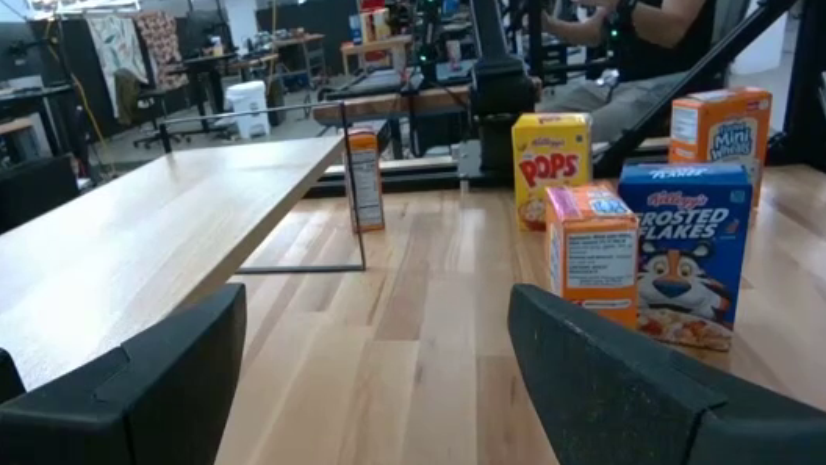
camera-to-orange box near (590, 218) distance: 292 millimeters
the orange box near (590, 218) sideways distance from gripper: right by 135 millimeters
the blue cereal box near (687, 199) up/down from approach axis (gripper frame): down by 42 millimeters
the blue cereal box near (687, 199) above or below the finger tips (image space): above
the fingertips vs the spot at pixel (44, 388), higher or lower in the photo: higher
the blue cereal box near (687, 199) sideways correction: right by 214 millimeters
